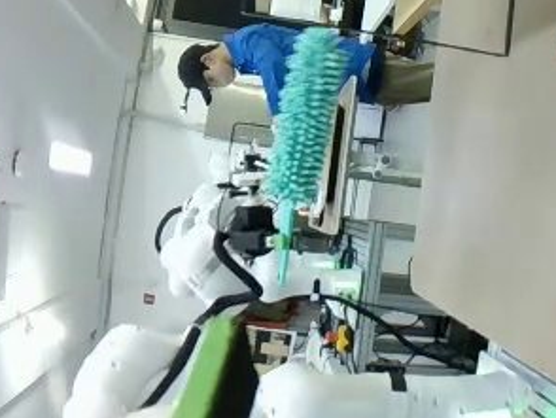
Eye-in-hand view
Input: Is the separation between the surface at [12, 350] and the camera under 2 meters?
Output: no
Input: Say which is nearer to the lens: the surface at [335, 339] or the surface at [441, 386].
Output: the surface at [441, 386]
Input: Less than 10 meters between the lens and the surface at [135, 50]?
Output: yes
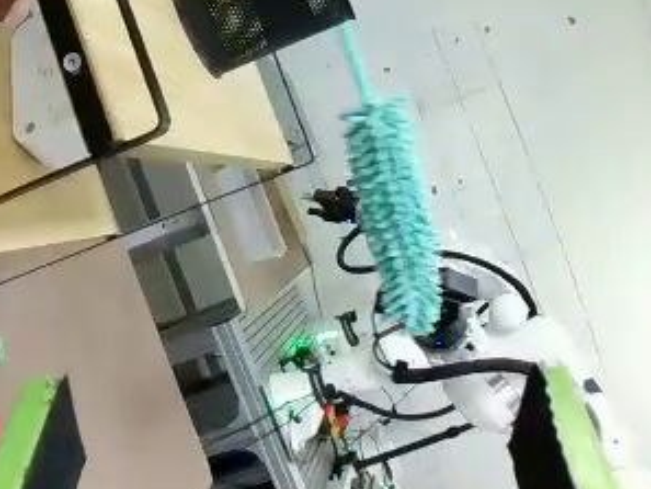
Input: Is the separation between the surface at [557, 130] and the camera under 6 meters?
Output: yes
Input: Less than 1.5 meters between the lens and the surface at [419, 461]?
Output: no
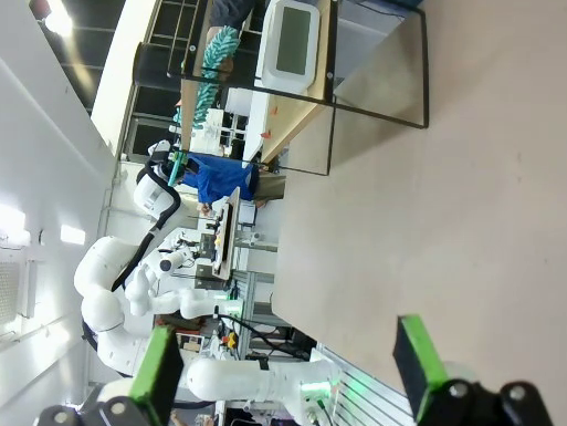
Input: Is the separation between the surface at [64, 352] and the camera under 2 meters?
Output: no
Input: Less than 0.2 meters between the lens and the surface at [457, 413]?
Output: yes
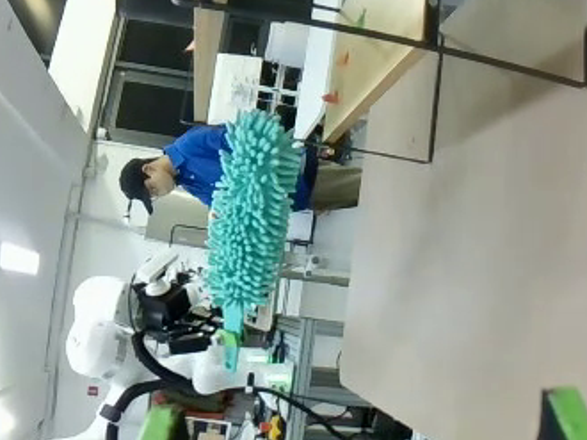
Input: Is the separation between the surface at [242, 239] and the camera under 0.34 meters?
Output: no
Input: Less than 5 meters between the lens and the surface at [296, 433]?
Output: yes
